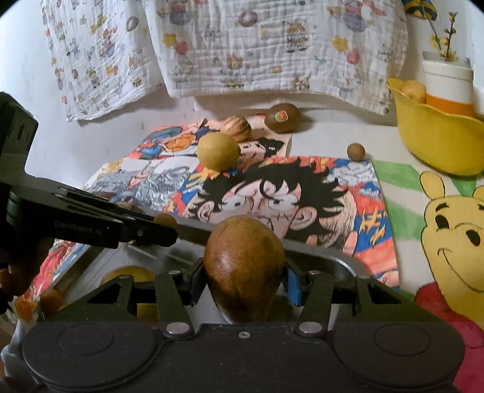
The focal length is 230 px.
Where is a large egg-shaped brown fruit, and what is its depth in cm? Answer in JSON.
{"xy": [244, 264], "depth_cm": 10.8}
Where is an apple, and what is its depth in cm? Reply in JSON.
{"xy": [416, 90], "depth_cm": 22.7}
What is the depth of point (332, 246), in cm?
19.0
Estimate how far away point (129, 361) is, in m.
0.039
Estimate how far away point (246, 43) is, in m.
0.323
